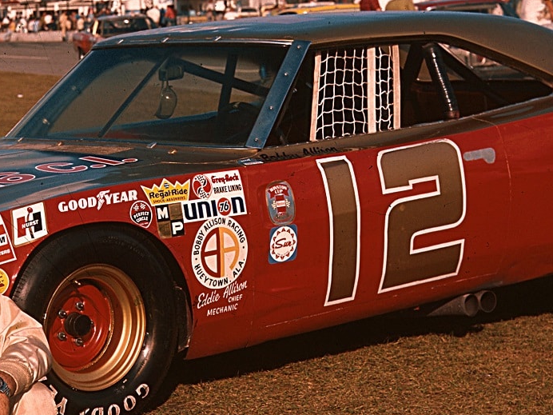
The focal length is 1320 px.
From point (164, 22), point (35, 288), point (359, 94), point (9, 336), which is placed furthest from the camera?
point (164, 22)

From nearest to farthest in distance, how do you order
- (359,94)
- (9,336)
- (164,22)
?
(9,336) → (359,94) → (164,22)

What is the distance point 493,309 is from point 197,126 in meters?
1.65

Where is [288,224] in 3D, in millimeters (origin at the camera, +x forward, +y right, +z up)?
(5038, 44, -64)

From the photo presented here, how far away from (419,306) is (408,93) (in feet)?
3.02

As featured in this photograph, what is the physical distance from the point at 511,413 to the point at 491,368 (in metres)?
0.62

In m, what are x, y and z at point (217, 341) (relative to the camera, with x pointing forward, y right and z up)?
(5.01, -0.22, -0.51)

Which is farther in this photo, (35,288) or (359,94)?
(359,94)

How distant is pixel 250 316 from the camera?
16.5 ft

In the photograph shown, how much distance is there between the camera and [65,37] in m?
61.1

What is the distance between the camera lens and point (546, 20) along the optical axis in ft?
62.9

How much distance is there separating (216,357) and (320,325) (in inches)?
28.9

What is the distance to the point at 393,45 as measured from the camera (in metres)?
5.80

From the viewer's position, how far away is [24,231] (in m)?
4.45

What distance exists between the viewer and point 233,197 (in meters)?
4.94

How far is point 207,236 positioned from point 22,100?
59.7 feet

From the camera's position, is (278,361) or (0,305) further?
(278,361)

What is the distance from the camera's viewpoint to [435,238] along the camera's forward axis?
5.48 meters

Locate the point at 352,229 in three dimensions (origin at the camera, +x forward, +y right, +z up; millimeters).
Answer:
(5215, 296, -85)

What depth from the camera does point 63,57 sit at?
127 feet

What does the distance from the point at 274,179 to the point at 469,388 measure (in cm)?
119

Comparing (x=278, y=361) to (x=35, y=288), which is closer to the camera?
(x=35, y=288)

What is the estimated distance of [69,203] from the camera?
4.57 meters
